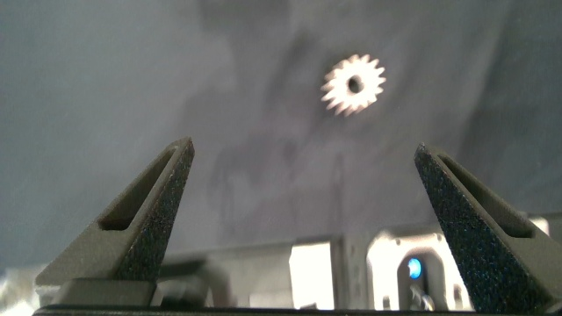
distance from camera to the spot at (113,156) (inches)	9.5
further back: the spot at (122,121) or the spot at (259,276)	spot at (259,276)
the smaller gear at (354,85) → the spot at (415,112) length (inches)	2.9
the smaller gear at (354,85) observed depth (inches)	8.5
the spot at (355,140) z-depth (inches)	10.2
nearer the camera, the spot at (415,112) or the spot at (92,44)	spot at (92,44)
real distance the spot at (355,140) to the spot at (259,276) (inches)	8.8
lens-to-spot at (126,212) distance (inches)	3.3
